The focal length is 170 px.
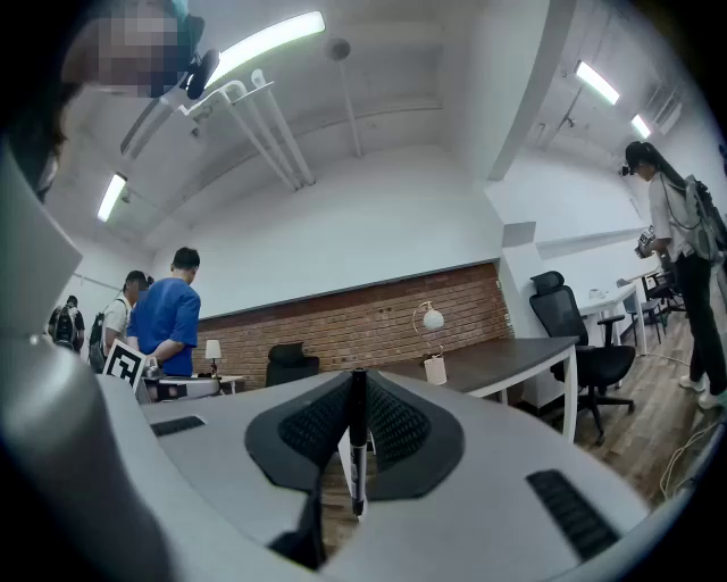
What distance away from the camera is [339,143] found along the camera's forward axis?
1.73 meters

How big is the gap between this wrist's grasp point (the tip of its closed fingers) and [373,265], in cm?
138.0

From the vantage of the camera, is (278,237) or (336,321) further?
(278,237)

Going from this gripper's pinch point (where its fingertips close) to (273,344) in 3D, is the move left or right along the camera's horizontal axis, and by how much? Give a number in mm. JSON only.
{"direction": "left", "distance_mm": 889}

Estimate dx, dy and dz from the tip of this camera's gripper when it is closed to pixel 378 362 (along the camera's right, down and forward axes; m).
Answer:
(0.137, 0.567, 1.263)

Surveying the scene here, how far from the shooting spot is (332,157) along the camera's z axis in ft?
6.22

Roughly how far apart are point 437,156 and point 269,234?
7.325 ft

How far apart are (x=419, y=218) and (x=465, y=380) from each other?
138.9cm

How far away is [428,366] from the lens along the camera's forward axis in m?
0.68

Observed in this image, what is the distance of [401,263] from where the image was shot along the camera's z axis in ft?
4.68

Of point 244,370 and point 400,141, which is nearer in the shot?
point 244,370

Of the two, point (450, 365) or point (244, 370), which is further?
point (244, 370)

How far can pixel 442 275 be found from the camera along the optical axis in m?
1.48

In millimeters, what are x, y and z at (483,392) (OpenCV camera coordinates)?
(463, 404, 522)

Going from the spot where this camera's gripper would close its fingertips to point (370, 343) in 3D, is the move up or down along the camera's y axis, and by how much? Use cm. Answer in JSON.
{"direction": "down", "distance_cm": 42.3}

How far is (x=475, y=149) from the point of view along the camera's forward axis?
125.9cm

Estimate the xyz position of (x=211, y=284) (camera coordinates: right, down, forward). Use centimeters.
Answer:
(-187.7, -4.1, 172.4)

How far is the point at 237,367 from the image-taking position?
1.54 m

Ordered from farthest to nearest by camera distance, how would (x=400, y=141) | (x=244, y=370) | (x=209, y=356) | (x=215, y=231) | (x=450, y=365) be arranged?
(x=215, y=231), (x=400, y=141), (x=244, y=370), (x=209, y=356), (x=450, y=365)

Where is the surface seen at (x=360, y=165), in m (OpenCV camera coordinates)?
(-0.032, -1.500, 1.840)

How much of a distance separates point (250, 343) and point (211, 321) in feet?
2.48

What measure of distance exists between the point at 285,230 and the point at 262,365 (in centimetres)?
143.8

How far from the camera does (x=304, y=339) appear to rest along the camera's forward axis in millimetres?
1518

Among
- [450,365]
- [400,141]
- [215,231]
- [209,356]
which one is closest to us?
[450,365]

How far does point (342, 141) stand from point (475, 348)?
255.7cm

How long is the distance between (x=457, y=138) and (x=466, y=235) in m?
1.24

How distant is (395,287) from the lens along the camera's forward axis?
152.3 cm
